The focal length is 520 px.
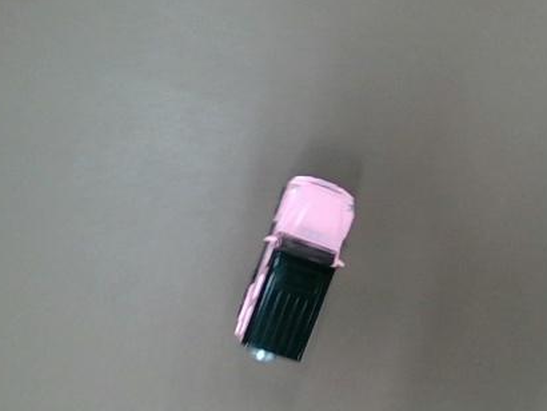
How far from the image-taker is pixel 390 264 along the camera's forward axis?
0.390m

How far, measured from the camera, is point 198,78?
37.4cm

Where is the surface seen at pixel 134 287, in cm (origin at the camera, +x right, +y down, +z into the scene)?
(-10.0, 6.0, 38.4)

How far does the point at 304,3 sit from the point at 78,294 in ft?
0.854

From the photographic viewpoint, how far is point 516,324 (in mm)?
398

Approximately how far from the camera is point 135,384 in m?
0.390

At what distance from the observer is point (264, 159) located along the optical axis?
38.1cm

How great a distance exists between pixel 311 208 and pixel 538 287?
203 millimetres

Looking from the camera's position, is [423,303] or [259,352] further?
[423,303]

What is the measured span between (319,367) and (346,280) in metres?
0.072

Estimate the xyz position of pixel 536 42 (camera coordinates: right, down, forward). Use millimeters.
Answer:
(198, -123, 380)

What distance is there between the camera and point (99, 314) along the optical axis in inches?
15.15

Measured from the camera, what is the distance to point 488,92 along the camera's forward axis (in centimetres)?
38.2

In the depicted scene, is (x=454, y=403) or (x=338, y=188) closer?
(x=338, y=188)

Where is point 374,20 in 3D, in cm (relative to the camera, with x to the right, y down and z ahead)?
(7.3, -13.1, 37.5)

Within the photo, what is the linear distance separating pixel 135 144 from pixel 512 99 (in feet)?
0.916

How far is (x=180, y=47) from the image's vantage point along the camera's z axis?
37.2cm

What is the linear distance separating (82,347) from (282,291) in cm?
15.8

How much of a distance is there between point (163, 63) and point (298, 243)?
15.3 centimetres

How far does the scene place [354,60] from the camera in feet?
1.238
